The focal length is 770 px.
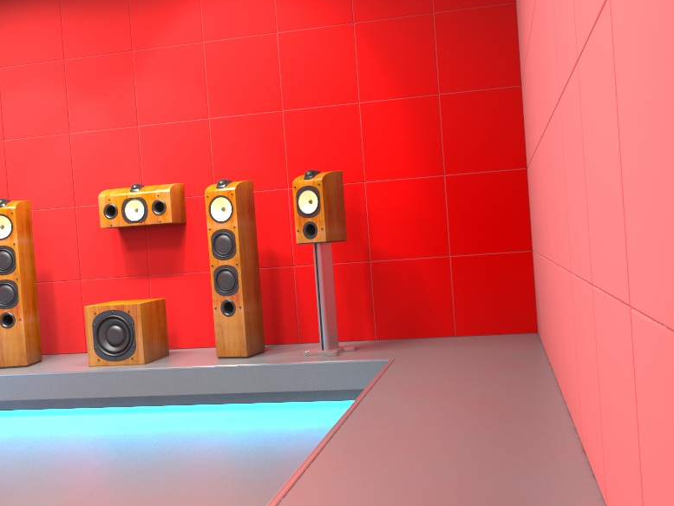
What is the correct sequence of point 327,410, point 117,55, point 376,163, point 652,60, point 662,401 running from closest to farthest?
point 652,60 → point 662,401 → point 327,410 → point 376,163 → point 117,55

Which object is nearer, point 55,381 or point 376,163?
point 55,381

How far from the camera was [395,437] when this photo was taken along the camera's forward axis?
2454mm

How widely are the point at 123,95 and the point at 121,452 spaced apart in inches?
102

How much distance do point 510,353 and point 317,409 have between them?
106cm

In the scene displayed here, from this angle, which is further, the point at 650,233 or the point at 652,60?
the point at 650,233

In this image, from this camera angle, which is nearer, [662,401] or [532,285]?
[662,401]

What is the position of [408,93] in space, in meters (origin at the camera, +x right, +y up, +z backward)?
(0.44, 0.99, -4.77)

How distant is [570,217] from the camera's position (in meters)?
2.11

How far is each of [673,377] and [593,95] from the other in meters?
0.71

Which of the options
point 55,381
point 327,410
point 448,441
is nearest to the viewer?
point 448,441

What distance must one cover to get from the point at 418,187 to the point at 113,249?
82.5 inches

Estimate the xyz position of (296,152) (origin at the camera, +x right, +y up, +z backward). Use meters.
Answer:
(-0.26, 0.64, -4.92)

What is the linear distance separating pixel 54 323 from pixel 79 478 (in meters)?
2.39

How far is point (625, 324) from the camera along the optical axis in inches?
50.0

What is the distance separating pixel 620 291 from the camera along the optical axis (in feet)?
4.28

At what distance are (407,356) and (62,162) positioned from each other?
2.78 m

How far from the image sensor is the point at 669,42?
0.84 meters

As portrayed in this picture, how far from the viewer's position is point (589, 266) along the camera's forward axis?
1.74 m

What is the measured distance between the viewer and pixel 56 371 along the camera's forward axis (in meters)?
4.51

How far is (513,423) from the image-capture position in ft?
8.27

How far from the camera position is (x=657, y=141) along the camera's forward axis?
0.93m

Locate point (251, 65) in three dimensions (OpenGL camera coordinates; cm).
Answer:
(-55, 121, -497)
